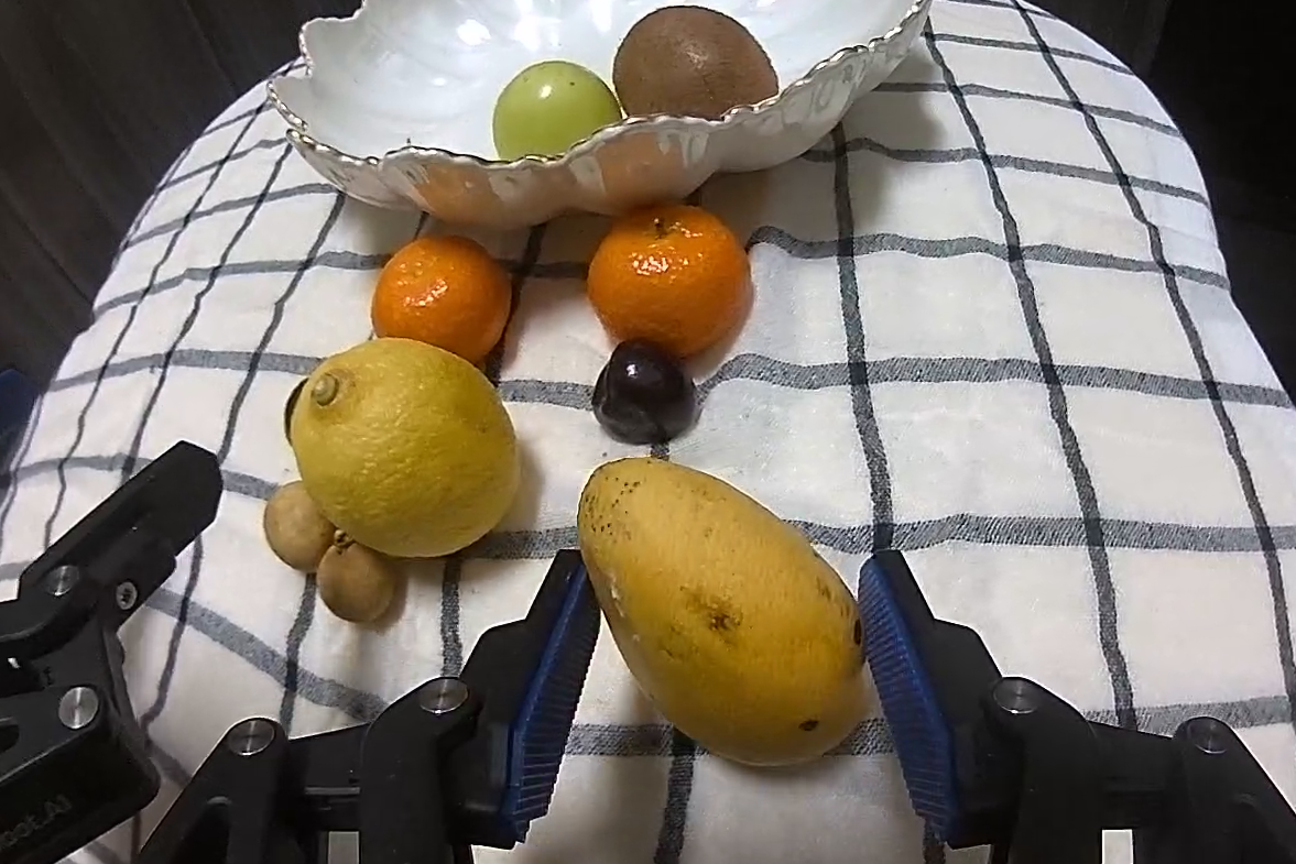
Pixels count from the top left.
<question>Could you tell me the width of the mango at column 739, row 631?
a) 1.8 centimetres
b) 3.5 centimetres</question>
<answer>b</answer>
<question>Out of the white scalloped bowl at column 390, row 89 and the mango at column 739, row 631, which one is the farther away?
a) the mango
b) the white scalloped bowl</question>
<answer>b</answer>
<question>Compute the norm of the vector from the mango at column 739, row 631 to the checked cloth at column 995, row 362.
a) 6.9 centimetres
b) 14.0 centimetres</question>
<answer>b</answer>
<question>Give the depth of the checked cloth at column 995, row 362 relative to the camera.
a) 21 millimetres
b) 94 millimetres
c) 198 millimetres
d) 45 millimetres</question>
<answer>c</answer>
